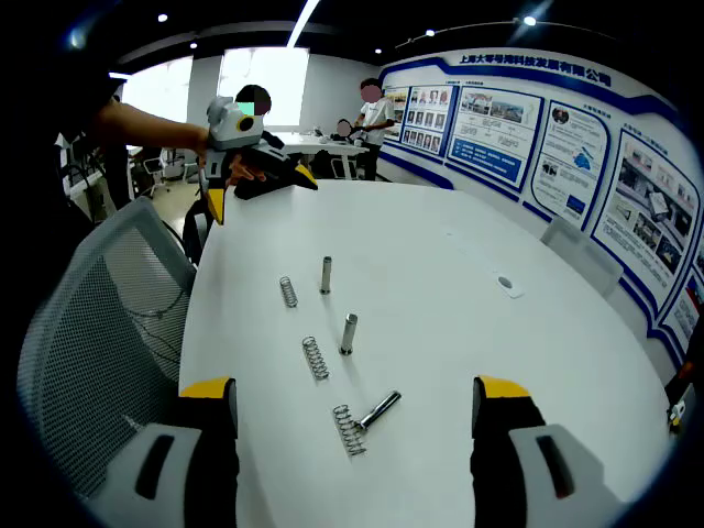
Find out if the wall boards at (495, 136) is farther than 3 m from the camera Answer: Nope
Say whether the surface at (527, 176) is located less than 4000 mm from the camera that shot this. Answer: Yep
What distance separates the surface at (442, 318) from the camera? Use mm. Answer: 329 mm
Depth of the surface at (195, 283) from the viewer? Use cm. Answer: 30.7 cm
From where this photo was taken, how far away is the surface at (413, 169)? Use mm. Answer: 3334 mm
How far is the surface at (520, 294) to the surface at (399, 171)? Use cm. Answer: 373.2 cm
